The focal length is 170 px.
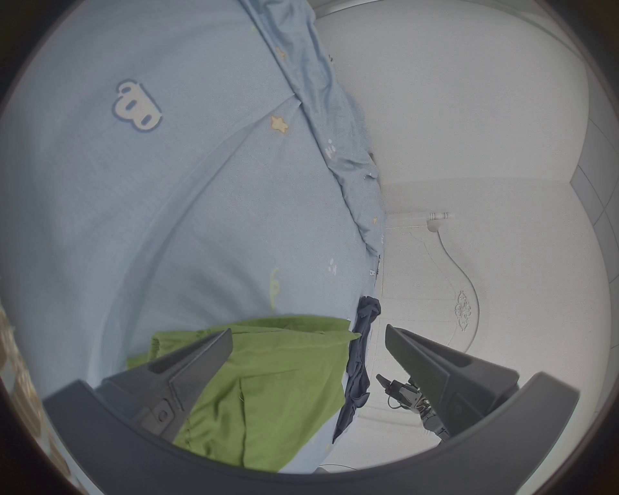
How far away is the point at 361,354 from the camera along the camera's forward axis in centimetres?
59.0

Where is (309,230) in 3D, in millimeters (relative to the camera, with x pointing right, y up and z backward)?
(1, 31, -297)

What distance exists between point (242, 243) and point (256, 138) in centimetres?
13.3

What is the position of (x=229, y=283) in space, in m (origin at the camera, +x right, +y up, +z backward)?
(-0.078, -0.035, -0.152)

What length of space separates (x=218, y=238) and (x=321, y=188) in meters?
0.27

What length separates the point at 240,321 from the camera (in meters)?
0.16

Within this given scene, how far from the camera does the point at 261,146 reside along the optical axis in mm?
190

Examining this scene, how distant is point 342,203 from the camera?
0.47m

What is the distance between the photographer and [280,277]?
0.729 feet

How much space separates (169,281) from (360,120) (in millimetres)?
680

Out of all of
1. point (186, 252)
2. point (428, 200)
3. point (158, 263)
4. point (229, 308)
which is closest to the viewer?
point (158, 263)

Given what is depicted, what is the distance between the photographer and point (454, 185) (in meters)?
1.17

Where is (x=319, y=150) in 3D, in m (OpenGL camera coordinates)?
(0.024, 0.225, -0.349)

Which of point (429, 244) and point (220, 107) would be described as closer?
point (220, 107)

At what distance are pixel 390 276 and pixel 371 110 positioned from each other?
1.24 meters

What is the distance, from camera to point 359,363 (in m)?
0.54

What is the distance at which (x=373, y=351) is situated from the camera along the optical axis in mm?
851

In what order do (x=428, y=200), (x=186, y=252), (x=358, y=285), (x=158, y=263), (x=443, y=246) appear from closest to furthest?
(x=158, y=263), (x=186, y=252), (x=358, y=285), (x=443, y=246), (x=428, y=200)

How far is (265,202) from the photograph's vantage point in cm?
20.0

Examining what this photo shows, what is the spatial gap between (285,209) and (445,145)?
64.56 inches

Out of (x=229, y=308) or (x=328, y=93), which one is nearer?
(x=229, y=308)

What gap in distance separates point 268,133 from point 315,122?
16.7 cm

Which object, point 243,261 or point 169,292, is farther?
point 243,261
